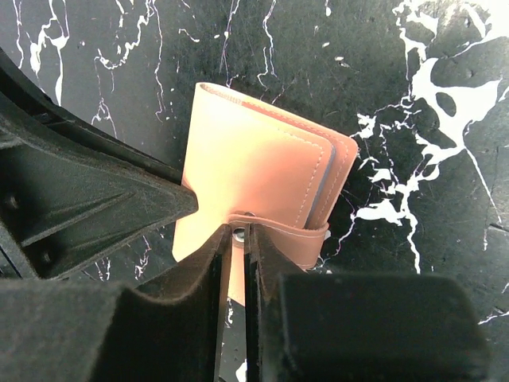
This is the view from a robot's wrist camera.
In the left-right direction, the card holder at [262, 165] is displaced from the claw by 0.5 in right.
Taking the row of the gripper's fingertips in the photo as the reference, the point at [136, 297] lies below it.
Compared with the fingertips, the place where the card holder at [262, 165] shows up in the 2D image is higher.
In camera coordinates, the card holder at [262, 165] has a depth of 5.4 in.
